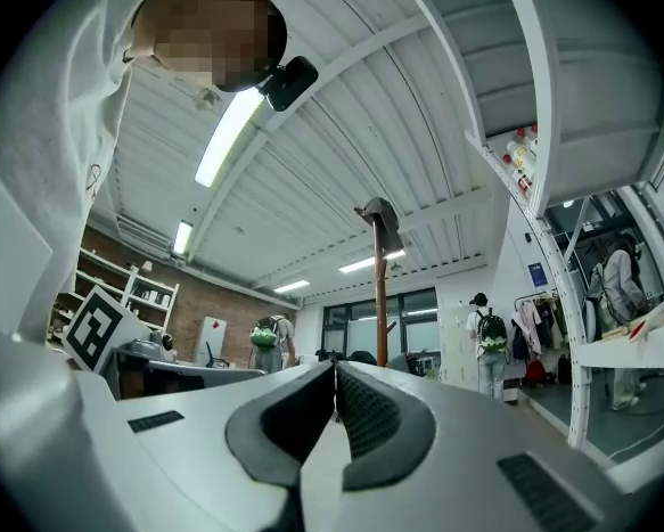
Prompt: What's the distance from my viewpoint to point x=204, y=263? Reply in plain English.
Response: Along the camera's viewing axis, point x=204, y=263 is 4.016 metres out.

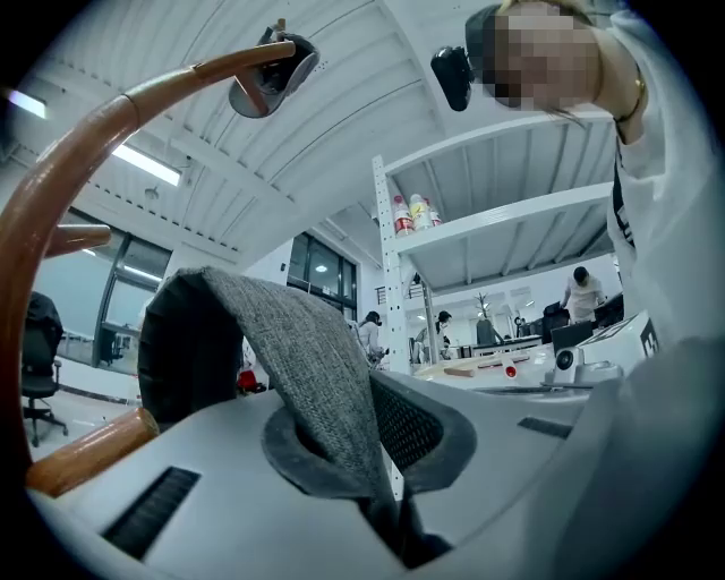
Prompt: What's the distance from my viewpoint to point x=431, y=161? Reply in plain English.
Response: Along the camera's viewing axis, point x=431, y=161 is 0.640 metres out.

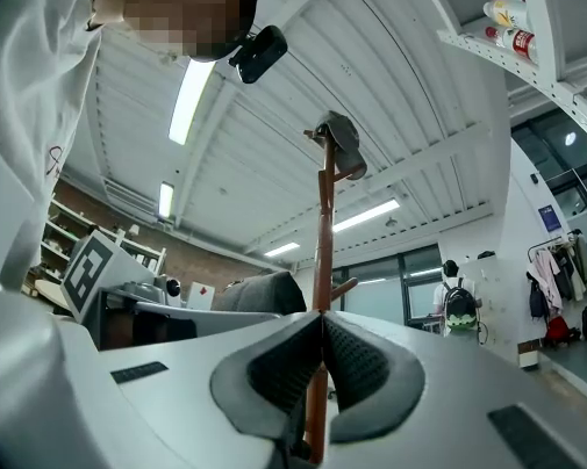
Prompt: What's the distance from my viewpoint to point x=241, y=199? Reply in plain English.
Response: Along the camera's viewing axis, point x=241, y=199 is 3.146 metres out.

